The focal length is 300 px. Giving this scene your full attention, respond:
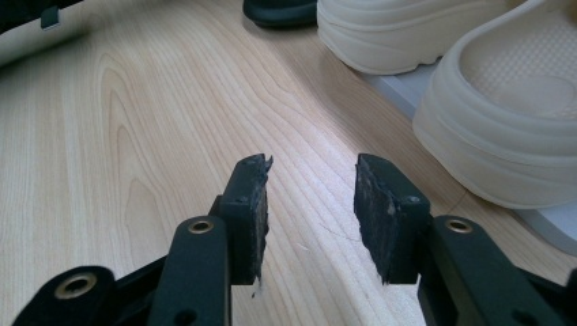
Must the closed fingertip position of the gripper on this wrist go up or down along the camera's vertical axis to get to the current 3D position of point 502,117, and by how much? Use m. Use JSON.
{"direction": "up", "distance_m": 0.026}

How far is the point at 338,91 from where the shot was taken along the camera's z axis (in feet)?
0.728

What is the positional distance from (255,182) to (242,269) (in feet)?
0.080

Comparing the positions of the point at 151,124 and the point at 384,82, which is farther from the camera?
the point at 151,124

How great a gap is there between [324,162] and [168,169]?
10.9 centimetres

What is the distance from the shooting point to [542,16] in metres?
0.149

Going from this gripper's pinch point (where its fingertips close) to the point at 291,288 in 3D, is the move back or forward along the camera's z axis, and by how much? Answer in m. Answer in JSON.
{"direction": "forward", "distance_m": 0.040}

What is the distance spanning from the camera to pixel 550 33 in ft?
0.507

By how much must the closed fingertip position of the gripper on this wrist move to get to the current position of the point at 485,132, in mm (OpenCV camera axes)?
(71, -21, 5)

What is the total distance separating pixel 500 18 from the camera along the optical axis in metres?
0.142

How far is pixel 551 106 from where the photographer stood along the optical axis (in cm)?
13.7

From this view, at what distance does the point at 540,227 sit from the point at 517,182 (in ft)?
0.140

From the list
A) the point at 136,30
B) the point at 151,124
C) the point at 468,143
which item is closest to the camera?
the point at 468,143

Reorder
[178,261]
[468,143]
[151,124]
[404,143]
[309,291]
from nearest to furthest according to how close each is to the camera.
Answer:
[178,261], [468,143], [309,291], [404,143], [151,124]

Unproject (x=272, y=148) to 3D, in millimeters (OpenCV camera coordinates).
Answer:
(-10, -10, 203)

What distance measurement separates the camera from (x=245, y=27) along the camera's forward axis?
286mm

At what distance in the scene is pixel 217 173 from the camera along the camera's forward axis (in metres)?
0.199

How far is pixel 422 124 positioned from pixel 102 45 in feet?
1.075

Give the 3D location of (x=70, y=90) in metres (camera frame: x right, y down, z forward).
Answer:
(-0.205, -0.070, 0.277)

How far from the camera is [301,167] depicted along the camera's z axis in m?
0.191

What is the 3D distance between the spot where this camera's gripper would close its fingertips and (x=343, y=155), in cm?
8.4

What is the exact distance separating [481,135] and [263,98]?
153 mm

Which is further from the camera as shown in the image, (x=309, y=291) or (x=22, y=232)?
(x=22, y=232)

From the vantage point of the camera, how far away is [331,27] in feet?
0.638

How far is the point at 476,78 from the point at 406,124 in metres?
0.054

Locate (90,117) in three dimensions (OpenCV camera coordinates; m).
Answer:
(-0.169, -0.040, 0.252)

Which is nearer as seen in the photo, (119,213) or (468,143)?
(468,143)
